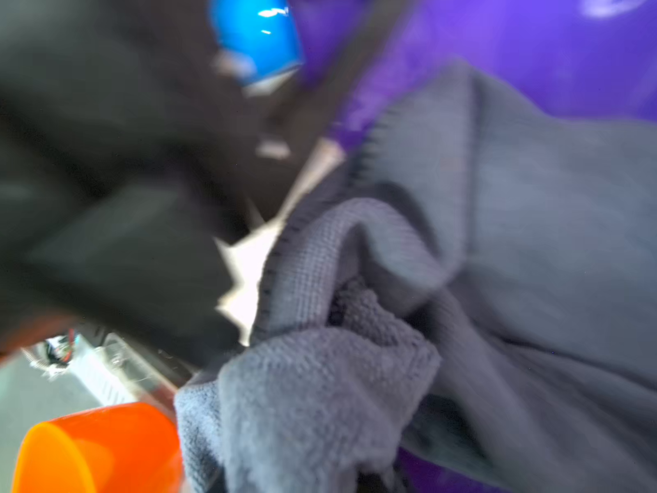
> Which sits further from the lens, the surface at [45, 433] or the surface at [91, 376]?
The surface at [91, 376] is deeper.
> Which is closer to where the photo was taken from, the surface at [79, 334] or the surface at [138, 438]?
The surface at [138, 438] sits closer.
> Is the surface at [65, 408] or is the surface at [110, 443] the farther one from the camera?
Probably the surface at [65, 408].
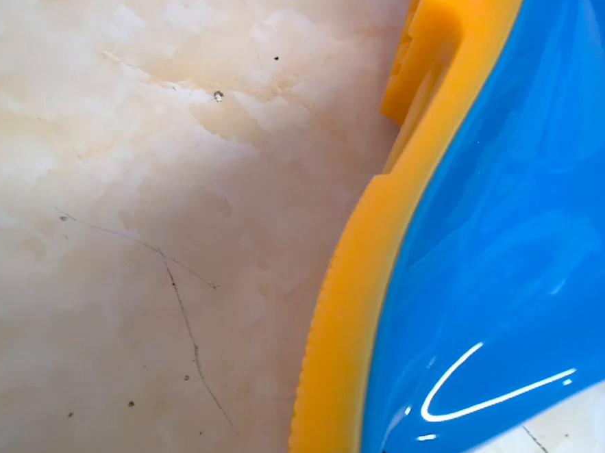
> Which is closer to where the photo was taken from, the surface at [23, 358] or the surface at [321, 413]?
The surface at [321, 413] sits closer.
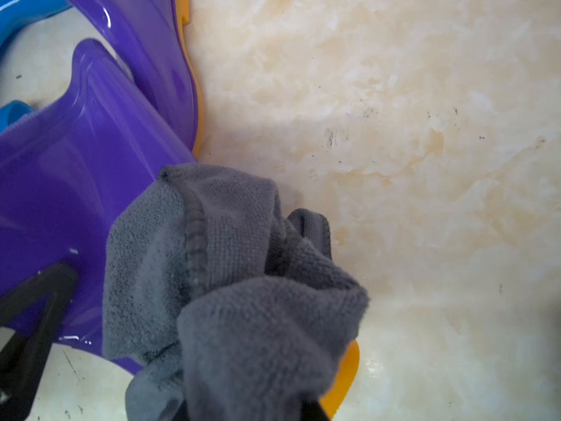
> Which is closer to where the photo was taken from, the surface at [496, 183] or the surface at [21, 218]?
The surface at [21, 218] sits closer.
